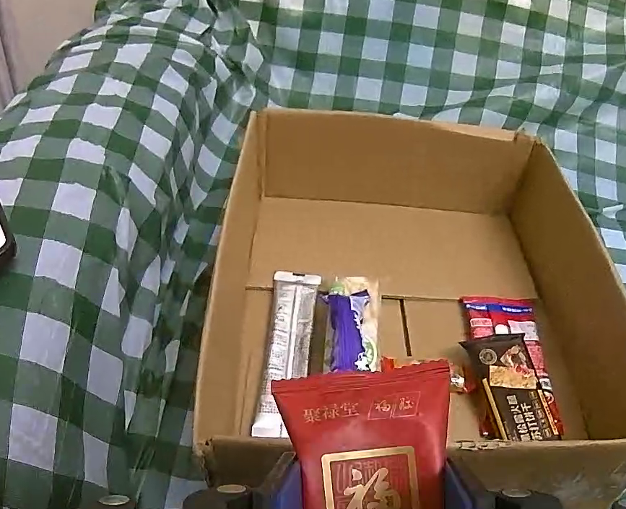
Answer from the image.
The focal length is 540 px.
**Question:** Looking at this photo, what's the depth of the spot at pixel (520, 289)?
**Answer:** 471mm, roughly.

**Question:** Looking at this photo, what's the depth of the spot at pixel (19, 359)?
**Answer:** 269mm, roughly.

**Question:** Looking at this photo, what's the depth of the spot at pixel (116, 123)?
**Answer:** 443mm, roughly.

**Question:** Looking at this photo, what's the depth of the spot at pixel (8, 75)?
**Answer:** 898mm, roughly.

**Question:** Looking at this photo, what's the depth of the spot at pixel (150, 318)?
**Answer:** 422mm, roughly.

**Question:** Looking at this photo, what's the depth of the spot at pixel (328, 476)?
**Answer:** 137mm, roughly.

